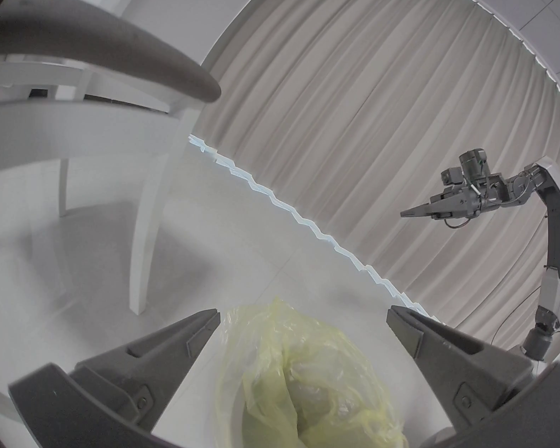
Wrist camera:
camera to the surface at (x=382, y=66) longer than camera to the surface at (x=334, y=373)?
a: Yes
b: No
a
Which object, the surface at (x=385, y=276) or the surface at (x=140, y=181), has more distance to the camera?
a: the surface at (x=140, y=181)
b: the surface at (x=385, y=276)
b
Looking at this photo, what's the depth of the surface at (x=151, y=80)?
a: 7.2in
b: 3.6in
b
How far is the surface at (x=247, y=194) located from the surface at (x=237, y=213)?
a: 8.3in
b: 13.0in
b
Does the surface at (x=237, y=213) or the surface at (x=247, y=194) sit farther from the camera?
a: the surface at (x=237, y=213)
b: the surface at (x=247, y=194)
b
What's the spatial distance between the surface at (x=151, y=80) and the surface at (x=382, y=66)?
a: 62.4in
b: 128.1in
c: 262.8in
d: 30.4in
a
